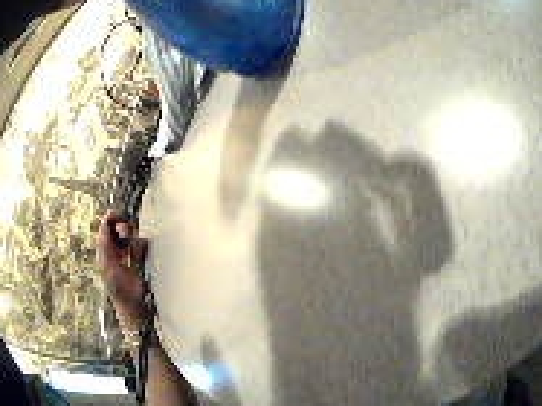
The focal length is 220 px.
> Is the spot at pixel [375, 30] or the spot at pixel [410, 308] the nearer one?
spot at pixel [410, 308]
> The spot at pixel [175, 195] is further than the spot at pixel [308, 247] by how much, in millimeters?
176
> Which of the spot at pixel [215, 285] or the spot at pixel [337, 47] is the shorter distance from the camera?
spot at pixel [337, 47]
